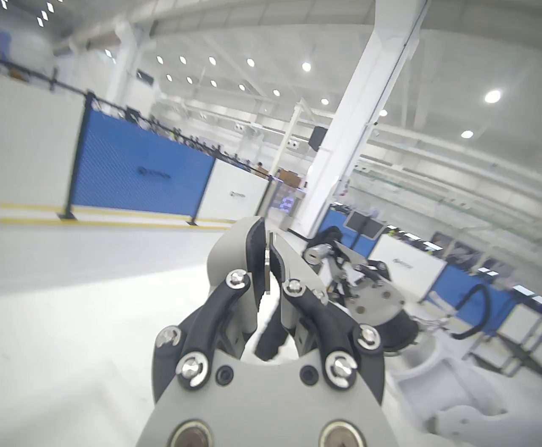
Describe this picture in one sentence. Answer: A tilted view past a closed grey and black robot gripper shows a large bright hall with blue and white partition panels and another robotic arm on the right.
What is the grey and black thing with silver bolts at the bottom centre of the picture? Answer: It is a robot gripper.
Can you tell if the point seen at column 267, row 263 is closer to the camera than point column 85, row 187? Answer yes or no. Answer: yes
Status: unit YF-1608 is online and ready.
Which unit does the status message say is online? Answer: YF-1608
